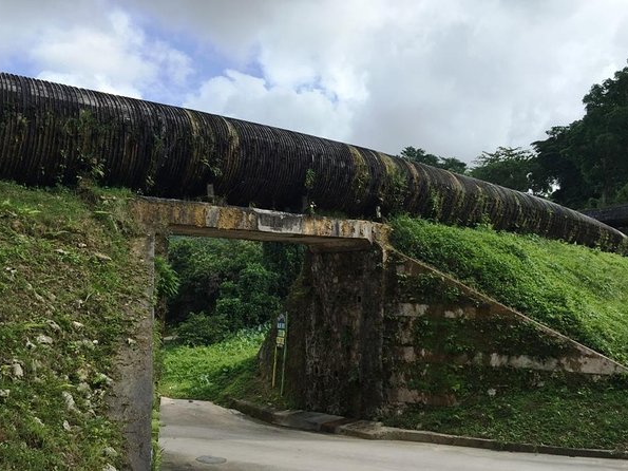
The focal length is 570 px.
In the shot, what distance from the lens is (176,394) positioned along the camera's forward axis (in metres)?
15.7

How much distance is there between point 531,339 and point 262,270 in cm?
1932

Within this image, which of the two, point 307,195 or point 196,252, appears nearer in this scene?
point 307,195

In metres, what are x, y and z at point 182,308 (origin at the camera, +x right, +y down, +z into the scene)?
(-7.03, 3.91, 30.55)

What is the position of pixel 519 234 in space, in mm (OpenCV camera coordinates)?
(4752, -13, 13260)

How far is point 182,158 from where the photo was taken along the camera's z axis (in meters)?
7.99

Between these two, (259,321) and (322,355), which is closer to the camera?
(322,355)

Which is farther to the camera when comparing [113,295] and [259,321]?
[259,321]

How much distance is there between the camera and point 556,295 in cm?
1002

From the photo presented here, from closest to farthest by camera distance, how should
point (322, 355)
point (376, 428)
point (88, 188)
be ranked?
point (88, 188), point (376, 428), point (322, 355)

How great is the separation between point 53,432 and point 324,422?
21.4ft

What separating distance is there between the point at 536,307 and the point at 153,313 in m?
6.56

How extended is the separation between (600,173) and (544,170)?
6.22 metres

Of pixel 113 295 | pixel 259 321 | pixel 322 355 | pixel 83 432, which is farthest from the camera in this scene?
pixel 259 321

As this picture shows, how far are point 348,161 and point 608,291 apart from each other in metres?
6.00

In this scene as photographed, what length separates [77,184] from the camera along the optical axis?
7.20 m

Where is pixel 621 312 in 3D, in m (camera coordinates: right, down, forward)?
(5.66, 1.41, 10.60)

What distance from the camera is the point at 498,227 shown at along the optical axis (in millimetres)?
13109

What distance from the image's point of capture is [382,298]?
9.66m

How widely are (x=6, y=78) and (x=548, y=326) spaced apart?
8.52 metres

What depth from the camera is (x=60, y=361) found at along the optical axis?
432 centimetres

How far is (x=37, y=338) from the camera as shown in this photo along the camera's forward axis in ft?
14.3

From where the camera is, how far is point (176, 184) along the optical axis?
8.15 metres
